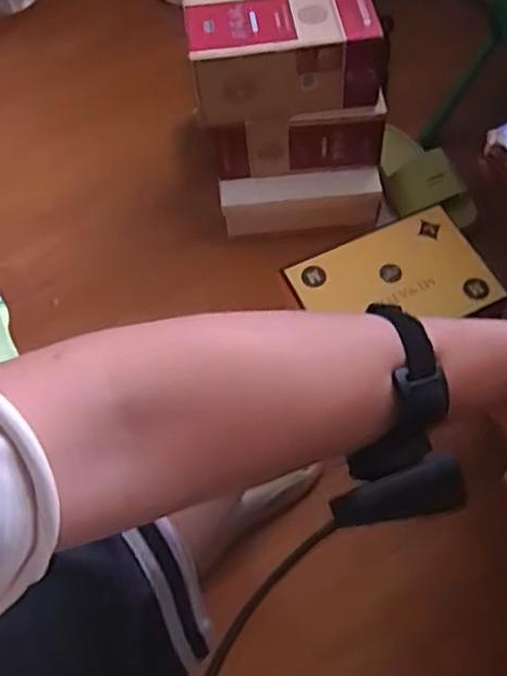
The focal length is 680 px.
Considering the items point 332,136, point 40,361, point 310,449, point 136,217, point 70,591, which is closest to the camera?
point 40,361

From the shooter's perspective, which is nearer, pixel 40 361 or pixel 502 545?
pixel 40 361

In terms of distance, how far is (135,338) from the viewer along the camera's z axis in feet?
0.993

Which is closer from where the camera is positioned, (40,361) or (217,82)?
(40,361)

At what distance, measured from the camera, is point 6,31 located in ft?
4.628

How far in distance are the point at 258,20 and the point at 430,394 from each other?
71.9 cm

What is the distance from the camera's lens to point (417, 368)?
1.186 ft

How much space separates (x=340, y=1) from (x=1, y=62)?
34.24 inches

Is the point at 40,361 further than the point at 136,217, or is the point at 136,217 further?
the point at 136,217

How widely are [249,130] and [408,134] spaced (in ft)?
1.216

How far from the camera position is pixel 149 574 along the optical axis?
0.440 metres

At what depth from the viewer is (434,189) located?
3.695 feet

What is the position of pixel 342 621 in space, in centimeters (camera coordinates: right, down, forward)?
(11.3, 34.1, 91.3)

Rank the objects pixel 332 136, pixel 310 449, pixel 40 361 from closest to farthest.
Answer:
pixel 40 361, pixel 310 449, pixel 332 136

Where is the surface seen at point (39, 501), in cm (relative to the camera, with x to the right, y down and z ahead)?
(-7.4, 5.4, 25.7)

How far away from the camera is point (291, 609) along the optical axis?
92.2 cm

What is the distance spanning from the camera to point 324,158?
3.542 ft

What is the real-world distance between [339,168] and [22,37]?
2.613 feet

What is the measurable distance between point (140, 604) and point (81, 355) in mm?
217

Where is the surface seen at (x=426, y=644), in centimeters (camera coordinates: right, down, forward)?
(21.1, 36.0, 88.9)

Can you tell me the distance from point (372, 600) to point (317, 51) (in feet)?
2.363

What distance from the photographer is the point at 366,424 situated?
35.1cm

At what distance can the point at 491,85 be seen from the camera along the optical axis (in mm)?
1146
